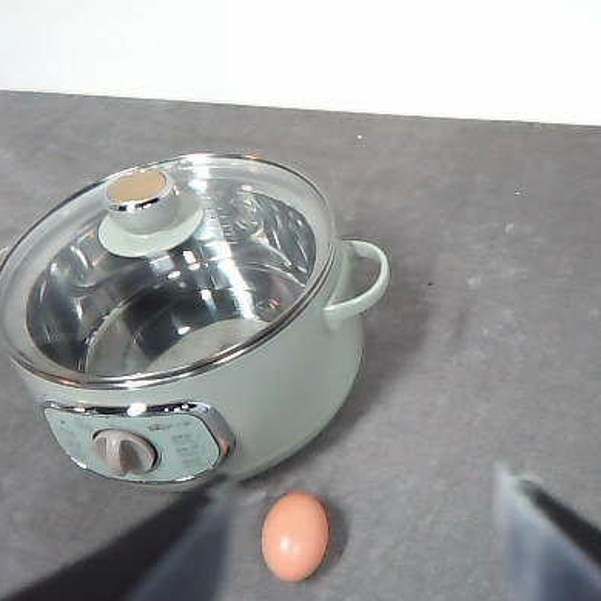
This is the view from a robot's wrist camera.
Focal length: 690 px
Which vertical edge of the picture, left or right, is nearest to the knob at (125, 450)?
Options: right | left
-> left
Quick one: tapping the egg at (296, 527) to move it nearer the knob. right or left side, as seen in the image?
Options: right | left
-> right
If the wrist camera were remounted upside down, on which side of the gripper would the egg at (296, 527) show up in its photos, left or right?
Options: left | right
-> right
